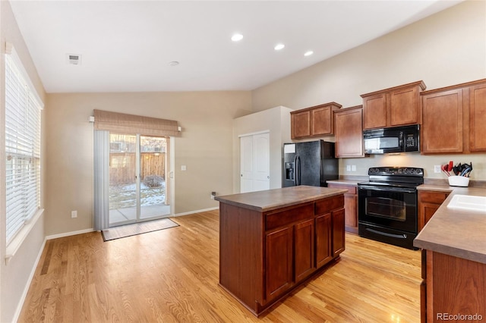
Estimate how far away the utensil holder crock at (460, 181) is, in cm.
291.2
